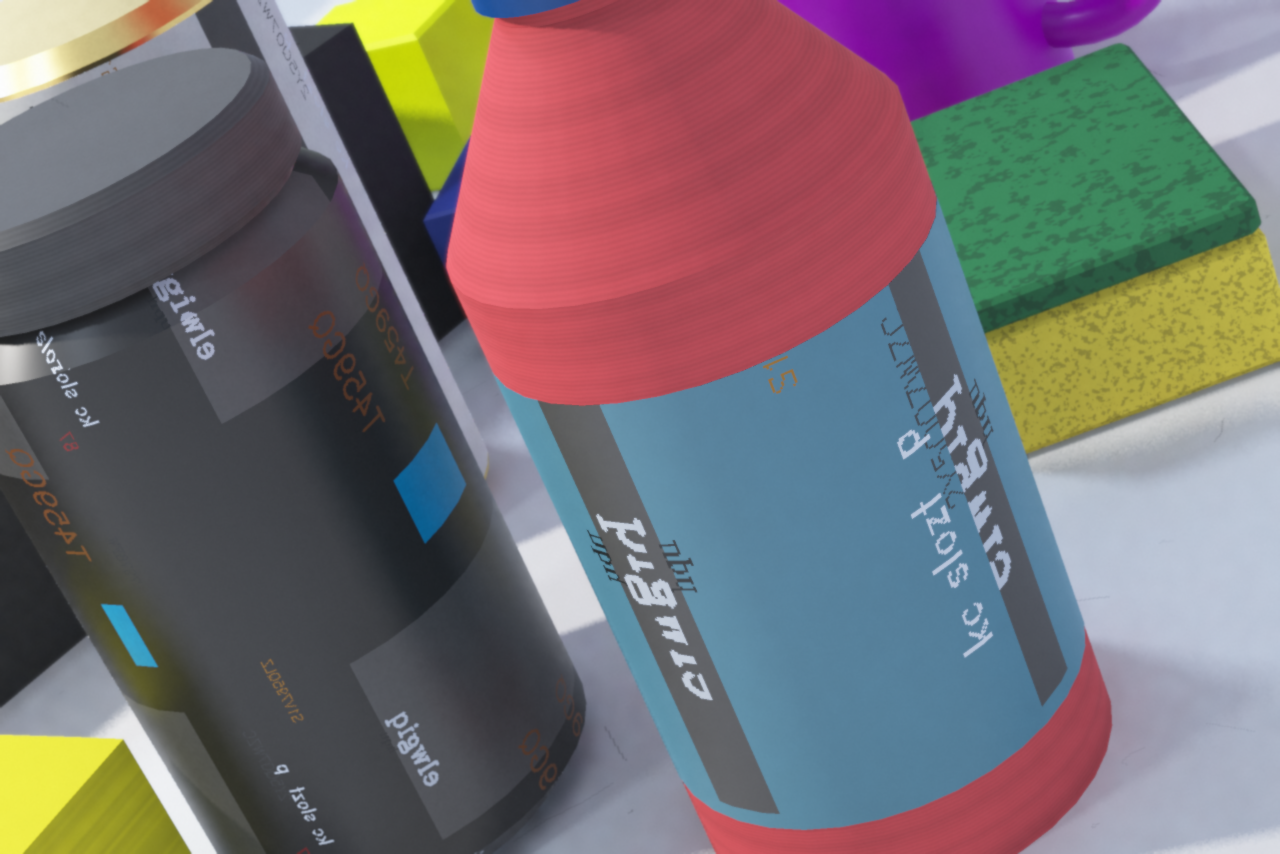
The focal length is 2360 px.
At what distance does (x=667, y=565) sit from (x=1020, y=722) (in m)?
0.056

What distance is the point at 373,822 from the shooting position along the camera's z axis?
0.358 meters

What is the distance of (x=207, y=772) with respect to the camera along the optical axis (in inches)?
14.15

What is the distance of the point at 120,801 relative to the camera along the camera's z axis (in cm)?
36.3

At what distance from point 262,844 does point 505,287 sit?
0.378ft

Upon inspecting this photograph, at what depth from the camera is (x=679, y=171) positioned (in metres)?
0.284

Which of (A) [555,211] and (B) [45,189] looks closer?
(A) [555,211]

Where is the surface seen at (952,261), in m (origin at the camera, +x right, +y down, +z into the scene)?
(0.041, -0.022, 0.310)

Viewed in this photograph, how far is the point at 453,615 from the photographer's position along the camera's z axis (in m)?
0.355

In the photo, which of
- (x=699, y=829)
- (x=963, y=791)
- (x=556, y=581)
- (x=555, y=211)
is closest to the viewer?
(x=555, y=211)

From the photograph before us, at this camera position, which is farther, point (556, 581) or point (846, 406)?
point (556, 581)

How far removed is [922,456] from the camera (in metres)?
0.303

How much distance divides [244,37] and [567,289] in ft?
0.509

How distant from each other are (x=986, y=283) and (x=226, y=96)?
5.56 inches

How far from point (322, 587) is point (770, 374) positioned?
8.6cm

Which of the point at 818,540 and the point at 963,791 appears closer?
the point at 818,540

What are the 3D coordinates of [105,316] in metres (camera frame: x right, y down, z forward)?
(-0.073, -0.015, 0.321)

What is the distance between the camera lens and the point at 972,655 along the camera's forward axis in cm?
31.5

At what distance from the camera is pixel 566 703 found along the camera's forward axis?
0.380 metres

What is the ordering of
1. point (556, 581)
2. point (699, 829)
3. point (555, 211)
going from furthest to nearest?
point (556, 581), point (699, 829), point (555, 211)

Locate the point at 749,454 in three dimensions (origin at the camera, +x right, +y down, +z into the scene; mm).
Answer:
(14, 3, 295)

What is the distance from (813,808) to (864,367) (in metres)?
0.067

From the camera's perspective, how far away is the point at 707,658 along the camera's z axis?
31.4 centimetres
